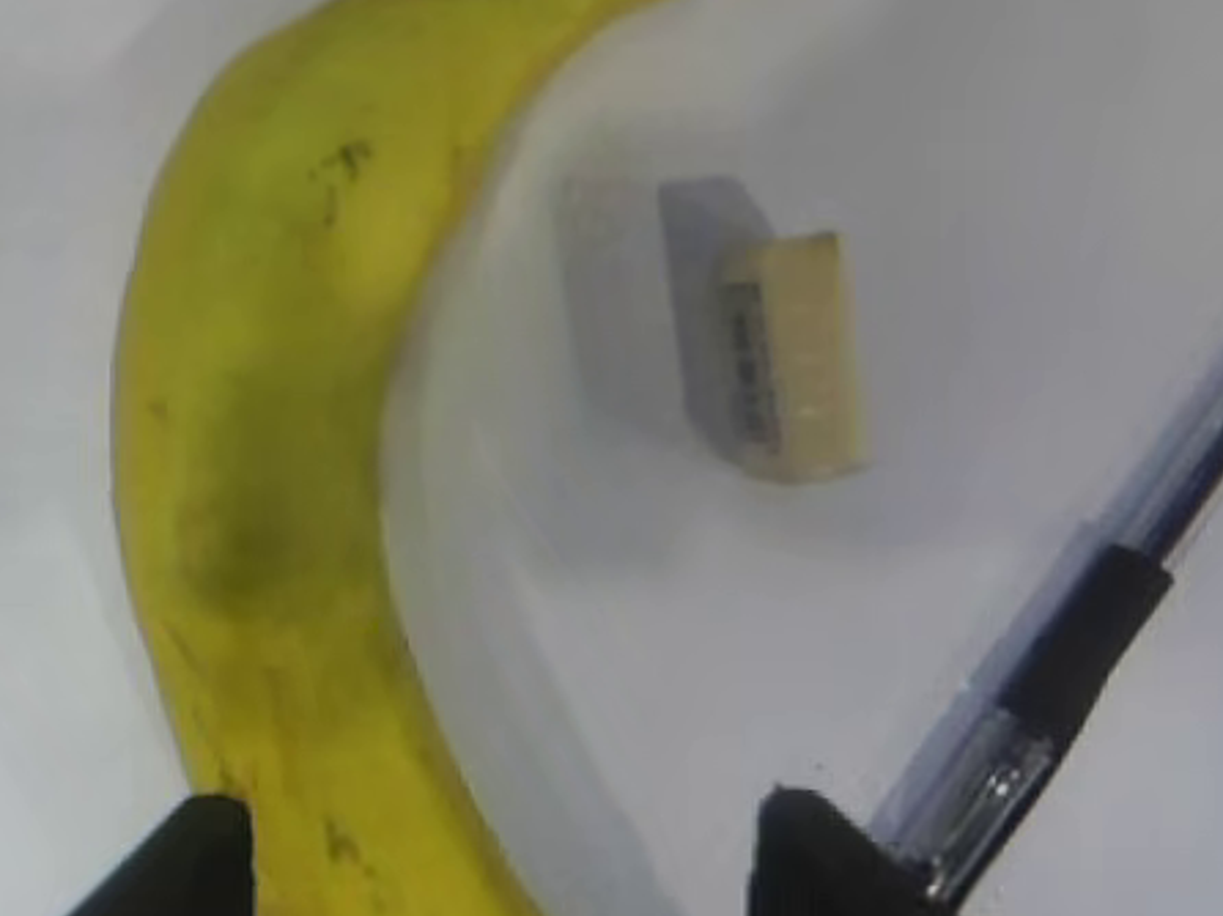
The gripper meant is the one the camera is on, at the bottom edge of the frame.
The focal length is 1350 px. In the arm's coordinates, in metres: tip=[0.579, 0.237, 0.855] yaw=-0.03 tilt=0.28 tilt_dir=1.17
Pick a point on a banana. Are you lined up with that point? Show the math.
Banana: at (327, 165)
Where the gripper would land: (454, 741)
Gap right in the picture ≈ -0.016 m
Gap up in the picture ≈ 0.071 m
Picture right, in the arm's axes = (cos(yaw), sin(yaw)) = (cos(-0.03), sin(-0.03)) = (1.000, -0.030)
Picture up, in the arm's axes = (-sin(yaw), cos(yaw)) = (0.030, 1.000)
Move = gap right * picture right + gap up * picture up = -0.016 * (1.000, -0.030) + 0.071 * (0.030, 1.000) = (-0.014, 0.071) m
Target = tip + move = (0.579, 0.237) + (-0.014, 0.071) = (0.565, 0.308) m
Length of the move = sqrt((-0.014)^2 + 0.071^2) = 0.072 m
Lined up (within 0.02 m)? 0.072 >= 0.02, so no
